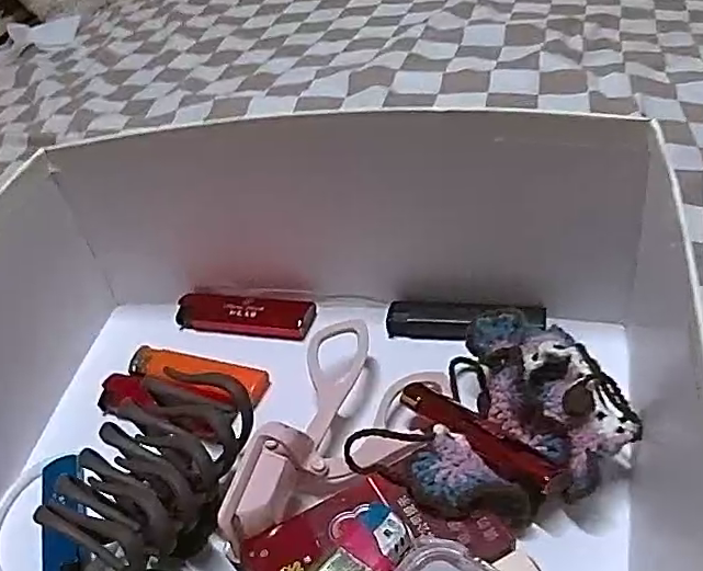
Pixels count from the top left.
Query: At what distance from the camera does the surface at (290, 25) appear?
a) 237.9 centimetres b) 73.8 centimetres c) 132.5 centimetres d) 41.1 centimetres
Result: b
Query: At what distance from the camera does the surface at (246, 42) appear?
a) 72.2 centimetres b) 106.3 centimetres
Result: a
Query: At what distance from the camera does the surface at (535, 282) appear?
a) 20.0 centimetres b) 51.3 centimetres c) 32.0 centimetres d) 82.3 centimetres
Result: c
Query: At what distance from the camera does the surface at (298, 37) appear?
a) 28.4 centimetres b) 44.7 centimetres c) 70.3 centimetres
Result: c
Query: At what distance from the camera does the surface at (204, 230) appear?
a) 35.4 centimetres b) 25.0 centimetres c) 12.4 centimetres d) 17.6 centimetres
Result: a
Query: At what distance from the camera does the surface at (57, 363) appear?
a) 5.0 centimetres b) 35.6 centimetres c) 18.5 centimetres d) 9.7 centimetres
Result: b
